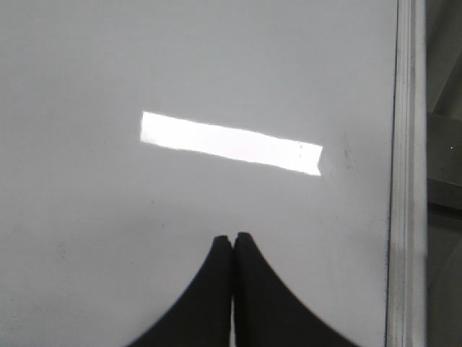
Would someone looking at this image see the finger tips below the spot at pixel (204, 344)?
no

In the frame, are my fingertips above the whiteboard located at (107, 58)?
no

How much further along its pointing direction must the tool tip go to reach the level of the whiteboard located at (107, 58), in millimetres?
roughly 120 millimetres

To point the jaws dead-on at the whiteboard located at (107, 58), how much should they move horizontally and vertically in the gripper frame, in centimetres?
left 7.3 centimetres / up 5.6 centimetres

